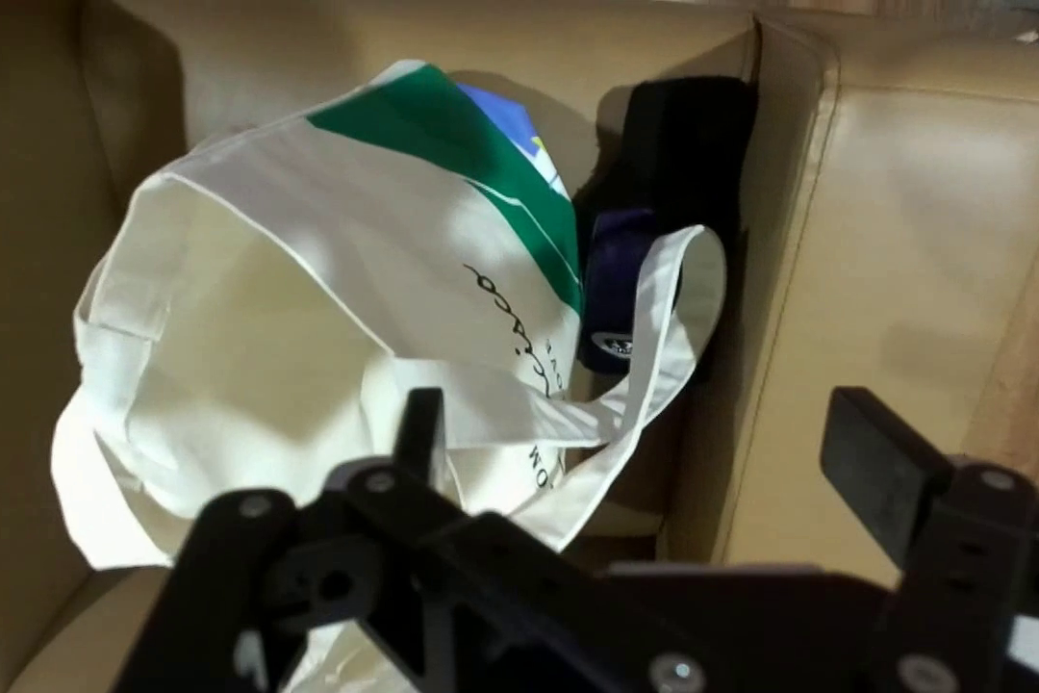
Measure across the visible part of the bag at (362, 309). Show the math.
True span ≈ 32.8 cm
Edges: (75, 322), (721, 295)
Span in the image = sqrt((721 - 75)^2 + (322 - 295)^2) = 647 px
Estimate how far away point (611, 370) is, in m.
0.560
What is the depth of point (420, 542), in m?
0.095
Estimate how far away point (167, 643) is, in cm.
8.2
